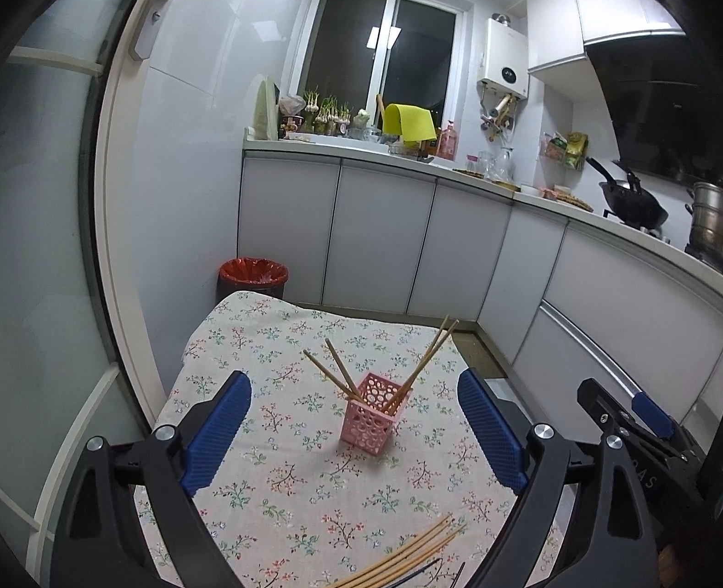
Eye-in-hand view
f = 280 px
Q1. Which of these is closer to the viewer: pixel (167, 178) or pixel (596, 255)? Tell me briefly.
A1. Going with pixel (167, 178).

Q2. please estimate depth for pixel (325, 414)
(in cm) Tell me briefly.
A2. 45.2 centimetres.

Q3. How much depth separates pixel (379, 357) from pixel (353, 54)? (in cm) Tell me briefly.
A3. Around 73.4 centimetres deeper.

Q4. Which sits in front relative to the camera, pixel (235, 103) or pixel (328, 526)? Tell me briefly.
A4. Pixel (328, 526).

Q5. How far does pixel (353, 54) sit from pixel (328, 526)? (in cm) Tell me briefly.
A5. It's about 215.7 centimetres.

